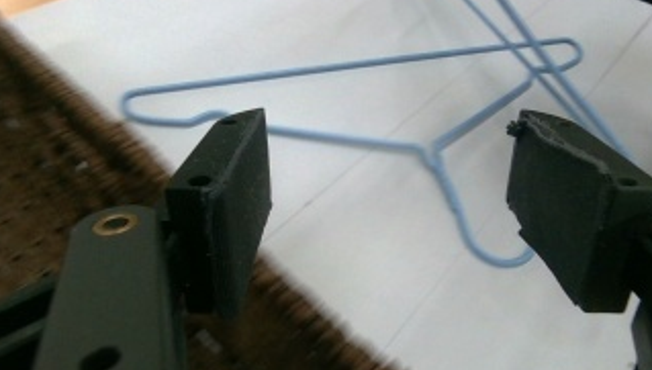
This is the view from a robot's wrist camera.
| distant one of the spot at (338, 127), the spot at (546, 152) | The spot at (338, 127). |
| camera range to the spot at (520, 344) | 23.3 cm. |
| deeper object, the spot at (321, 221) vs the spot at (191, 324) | The spot at (321, 221). |
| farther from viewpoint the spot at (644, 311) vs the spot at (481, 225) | The spot at (481, 225). |
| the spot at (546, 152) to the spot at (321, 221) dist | 18.9 cm. |
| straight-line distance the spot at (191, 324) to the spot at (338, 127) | 16.4 cm. |
